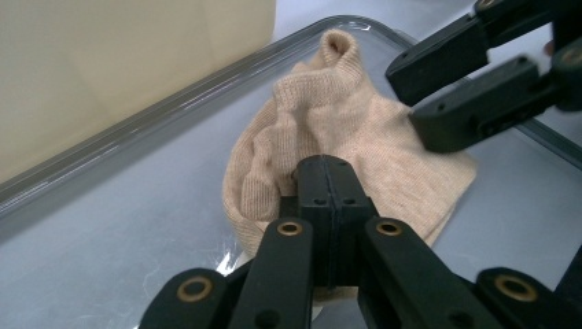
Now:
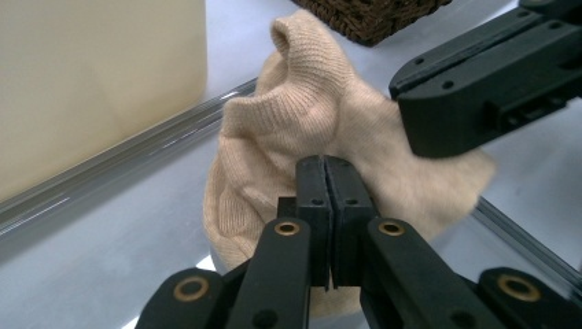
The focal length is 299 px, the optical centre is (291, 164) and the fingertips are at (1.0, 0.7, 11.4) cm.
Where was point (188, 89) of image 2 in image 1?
[260, 31]
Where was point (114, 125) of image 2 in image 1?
[209, 56]
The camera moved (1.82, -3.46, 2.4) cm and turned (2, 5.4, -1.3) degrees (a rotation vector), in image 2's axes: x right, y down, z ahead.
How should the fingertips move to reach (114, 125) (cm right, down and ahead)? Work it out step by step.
Match in image 1: (209, 56)
Lens distortion: small
Corrected for the turn = (209, 56) rotated by (-2, -5.4, 1.3) degrees = (181, 62)
Disparity in x = 181 - 114 = 67 px
Pixels from centre = 181 - 291 = -110 px
Depth = (focal length * move right - pixels from centre * move ahead) / disparity = (299 * 1.82 - (-110) * 2.4) / 67 = (544.18 - (-264)) / 67 = 808.18 / 67 = 12.1 cm
Right of the camera = (x - centre x) * depth / focal length = (114 - 291) * 12.1 / 299 = -7.2 cm
Down from the camera = (y - centre y) * depth / focal length = (125 - 164) * 12.1 / 299 = -1.6 cm
From the fingertips = (right, down, depth) - fingertips = (-7.2, -1.6, 12.1) - (1.0, 0.7, 11.4) = (-8.2, -2.3, 0.7) cm
Between the fingers? no
